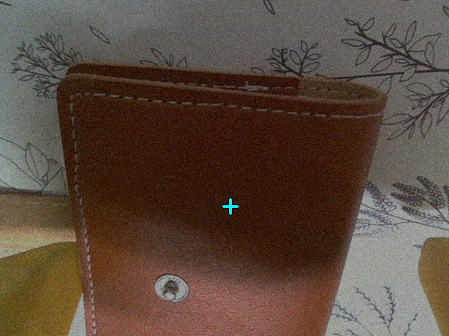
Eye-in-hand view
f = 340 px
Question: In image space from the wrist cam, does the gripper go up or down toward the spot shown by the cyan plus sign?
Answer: Up

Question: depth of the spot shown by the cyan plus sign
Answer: 3.1 inches

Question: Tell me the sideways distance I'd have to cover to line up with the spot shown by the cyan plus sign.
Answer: Left: 0.2 inches

